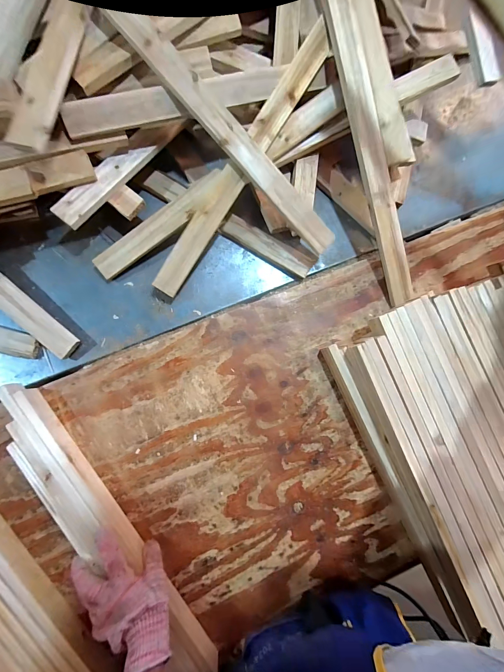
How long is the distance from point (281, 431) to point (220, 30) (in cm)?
64.8

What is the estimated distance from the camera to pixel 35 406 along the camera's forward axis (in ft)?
1.457

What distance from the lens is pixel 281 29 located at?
491 millimetres

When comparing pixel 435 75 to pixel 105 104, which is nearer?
pixel 105 104

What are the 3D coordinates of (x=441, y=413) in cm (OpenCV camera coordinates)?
(28.4, 11.7, 44.5)

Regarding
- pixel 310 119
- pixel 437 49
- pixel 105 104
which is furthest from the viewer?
pixel 437 49

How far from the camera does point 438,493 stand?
0.434 metres

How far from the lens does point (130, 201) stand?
479mm

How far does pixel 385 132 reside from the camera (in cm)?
48.1

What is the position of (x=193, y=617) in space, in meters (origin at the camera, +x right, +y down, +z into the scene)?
(-0.089, 0.429, 0.452)

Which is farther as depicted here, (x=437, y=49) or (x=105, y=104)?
(x=437, y=49)

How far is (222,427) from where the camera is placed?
0.492 meters

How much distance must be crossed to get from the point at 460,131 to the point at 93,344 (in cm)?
83.7

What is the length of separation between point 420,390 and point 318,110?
471 millimetres

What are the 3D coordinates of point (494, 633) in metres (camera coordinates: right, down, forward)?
(0.344, 0.423, 0.422)

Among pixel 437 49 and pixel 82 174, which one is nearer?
pixel 82 174

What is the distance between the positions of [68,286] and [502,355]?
711 millimetres

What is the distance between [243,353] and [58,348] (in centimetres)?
29.1

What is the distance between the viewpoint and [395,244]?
50.3 cm

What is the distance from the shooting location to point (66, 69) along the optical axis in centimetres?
41.1

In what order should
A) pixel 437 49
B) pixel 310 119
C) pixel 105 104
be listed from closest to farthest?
1. pixel 105 104
2. pixel 310 119
3. pixel 437 49

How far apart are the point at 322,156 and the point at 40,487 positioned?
0.711m

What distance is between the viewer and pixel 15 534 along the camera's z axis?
44.1cm
